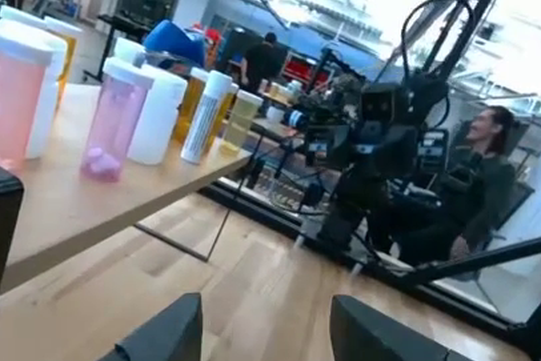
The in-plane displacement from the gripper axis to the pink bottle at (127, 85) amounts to 6 cm to the left and 5 cm up.
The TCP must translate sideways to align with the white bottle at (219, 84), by 2 cm to the left.
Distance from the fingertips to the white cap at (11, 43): 13 cm.
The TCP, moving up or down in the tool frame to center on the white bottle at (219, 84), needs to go 6 cm up.
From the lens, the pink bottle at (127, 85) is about 22 cm away.
